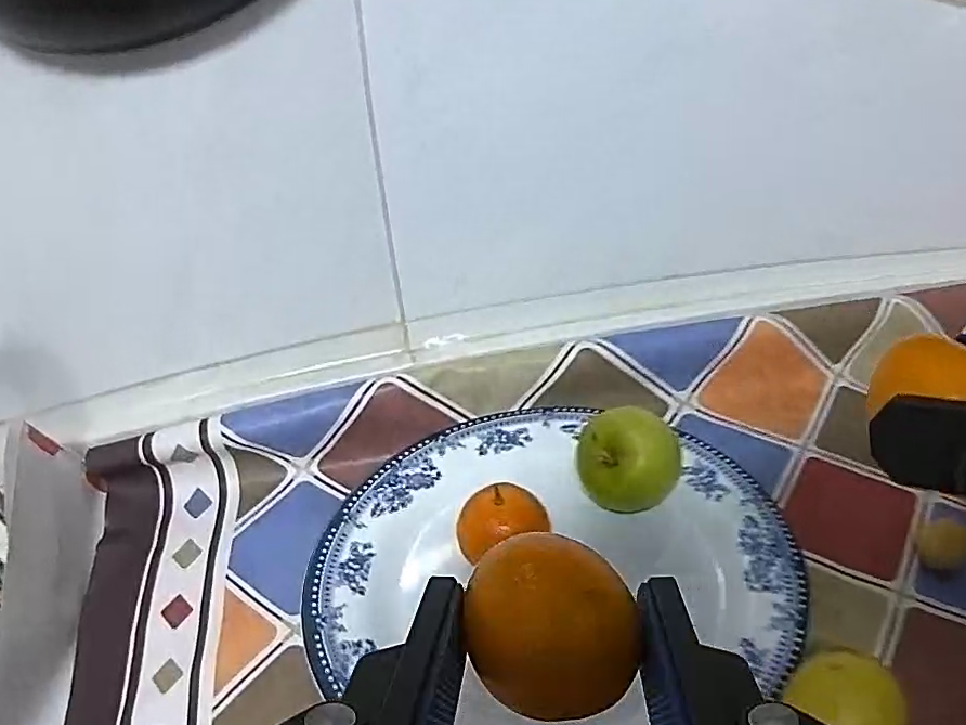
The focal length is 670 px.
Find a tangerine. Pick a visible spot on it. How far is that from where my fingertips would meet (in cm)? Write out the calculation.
Where the fingertips would meet: at (548, 600), depth ≈ 13.1 cm
Tangerine: at (548, 617), depth ≈ 10.4 cm
Forward = object depth − fingertip depth = 10.4 − 13.1 = -2.7 cm
Right of the fingertips ≈ 0.0 cm
Down from the fingertips ≈ -0.4 cm
Total distance = √(forward² + right² + down²) = √((-2.7)² + 0.0² + (-0.4)²) = 2.7 cm
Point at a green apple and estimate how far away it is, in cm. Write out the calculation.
Position in the image: (626, 450)
Edges: (629, 406), (629, 512)
Apparent size = 512 − 406 = 106 px
Physical size ≈ 4.8 cm
Depth = focal length × physical size ÷ apparent size = 670 × 4.8 ÷ 106 = 30.3 cm
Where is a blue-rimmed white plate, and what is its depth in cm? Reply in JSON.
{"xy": [734, 562], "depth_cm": 28.6}
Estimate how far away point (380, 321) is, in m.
0.350
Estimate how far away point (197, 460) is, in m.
0.332
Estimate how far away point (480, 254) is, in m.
0.342
